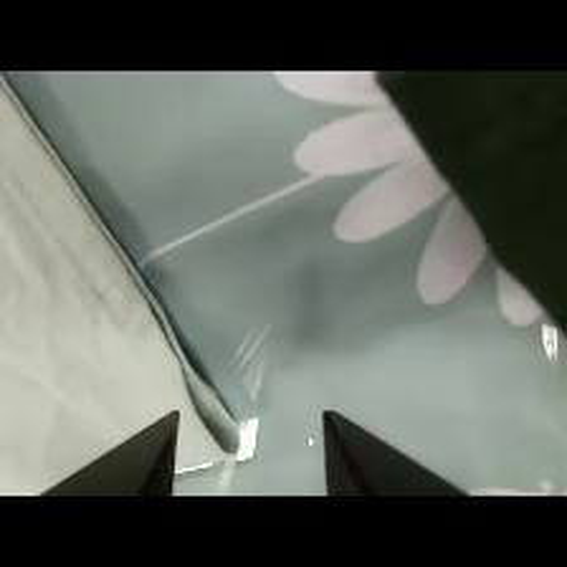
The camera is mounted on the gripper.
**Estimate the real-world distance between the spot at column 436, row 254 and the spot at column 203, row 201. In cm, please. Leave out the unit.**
7.1

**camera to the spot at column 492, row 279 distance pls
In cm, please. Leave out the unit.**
16.0

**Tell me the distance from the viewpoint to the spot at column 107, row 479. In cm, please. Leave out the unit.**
13.7

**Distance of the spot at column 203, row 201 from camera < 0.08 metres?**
No.

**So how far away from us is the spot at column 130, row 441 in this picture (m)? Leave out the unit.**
0.163

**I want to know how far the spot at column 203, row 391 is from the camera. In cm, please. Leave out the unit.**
21.9

